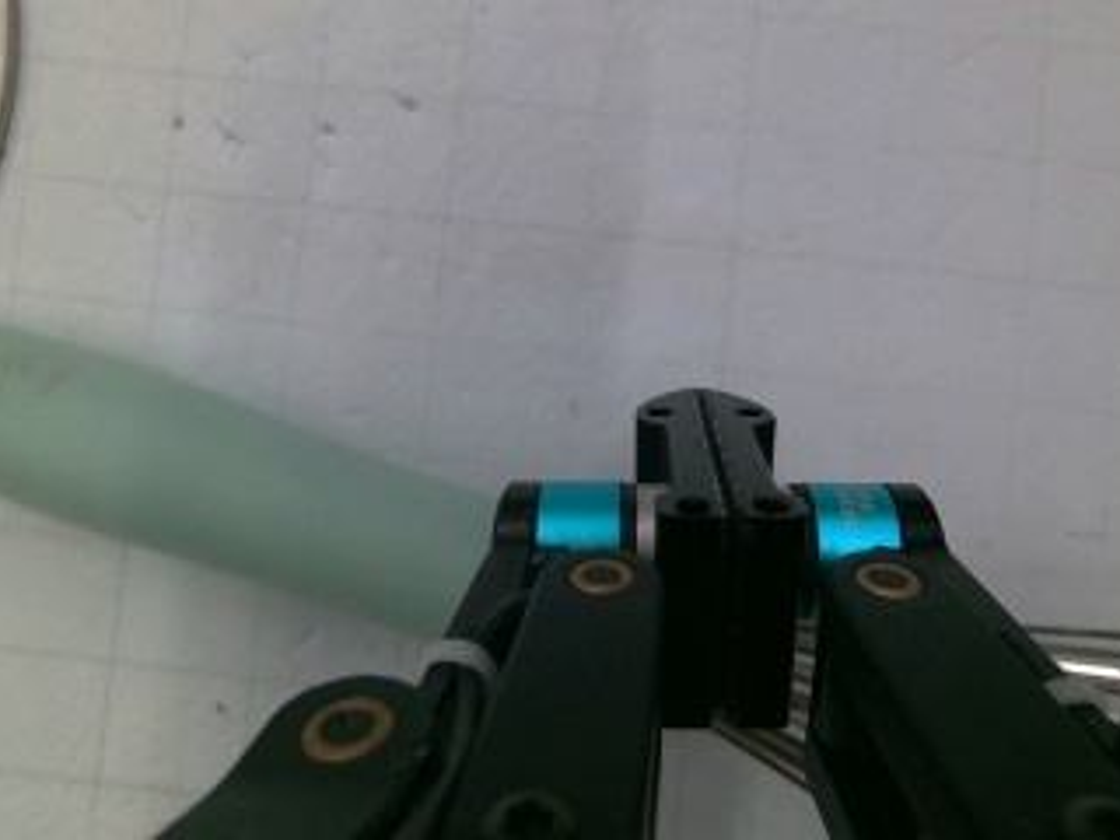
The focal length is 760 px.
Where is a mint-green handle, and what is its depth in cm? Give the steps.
Pixel: (145, 460)
Edges: (145, 544), (197, 388)
Apparent span = sqrt((197 - 145)**2 + (544 - 388)**2) = 164 px
Real span ~ 2.7 cm
Depth = focal length * real span / apparent span = 760 * 2.7 / 164 = 12.5 cm
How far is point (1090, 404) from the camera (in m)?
0.123
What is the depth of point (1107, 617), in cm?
12.2
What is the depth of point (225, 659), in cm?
12.4
